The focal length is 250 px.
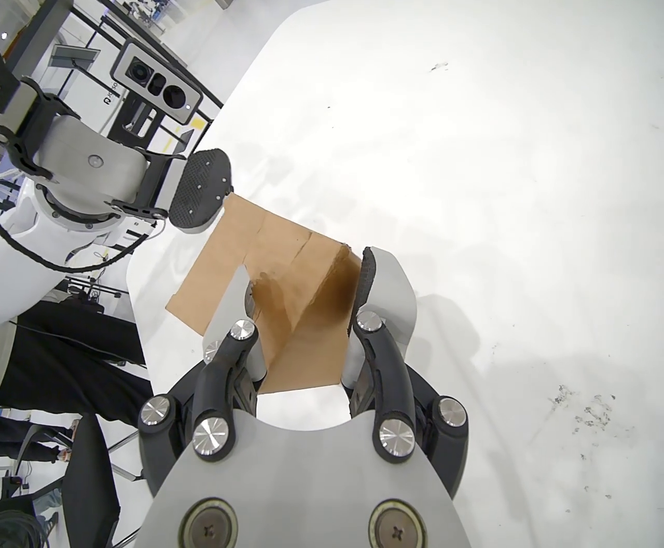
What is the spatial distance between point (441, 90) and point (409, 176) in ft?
0.277

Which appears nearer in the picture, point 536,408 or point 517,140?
point 536,408

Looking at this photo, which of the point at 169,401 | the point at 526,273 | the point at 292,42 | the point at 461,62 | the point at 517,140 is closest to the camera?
the point at 169,401

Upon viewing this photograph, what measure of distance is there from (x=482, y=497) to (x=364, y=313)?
0.121 metres

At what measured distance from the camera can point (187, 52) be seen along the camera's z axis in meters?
3.194

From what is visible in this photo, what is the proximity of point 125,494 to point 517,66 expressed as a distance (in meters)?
2.100

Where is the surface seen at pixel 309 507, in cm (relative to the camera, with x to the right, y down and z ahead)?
(-0.2, 4.7, 4.7)

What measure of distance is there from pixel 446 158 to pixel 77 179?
25.0 centimetres

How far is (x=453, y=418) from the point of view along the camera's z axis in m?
0.066

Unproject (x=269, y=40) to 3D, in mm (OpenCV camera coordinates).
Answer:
(-93, -419, 438)

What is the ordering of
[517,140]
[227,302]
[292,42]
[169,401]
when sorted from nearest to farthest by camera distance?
[169,401] → [227,302] → [517,140] → [292,42]

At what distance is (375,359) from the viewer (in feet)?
0.238

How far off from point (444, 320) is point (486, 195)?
0.281 ft

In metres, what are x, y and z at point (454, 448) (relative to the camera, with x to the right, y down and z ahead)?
(0.035, 0.046, 0.061)

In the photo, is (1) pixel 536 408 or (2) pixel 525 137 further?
(2) pixel 525 137

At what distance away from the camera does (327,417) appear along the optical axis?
0.560ft

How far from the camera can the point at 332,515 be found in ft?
0.150

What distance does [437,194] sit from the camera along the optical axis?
0.175m

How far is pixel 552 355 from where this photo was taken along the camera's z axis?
115 millimetres

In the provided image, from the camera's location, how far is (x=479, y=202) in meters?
0.157

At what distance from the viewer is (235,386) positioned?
0.074m

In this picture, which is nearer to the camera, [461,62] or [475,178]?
[475,178]

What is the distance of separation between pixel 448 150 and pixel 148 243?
0.498 metres
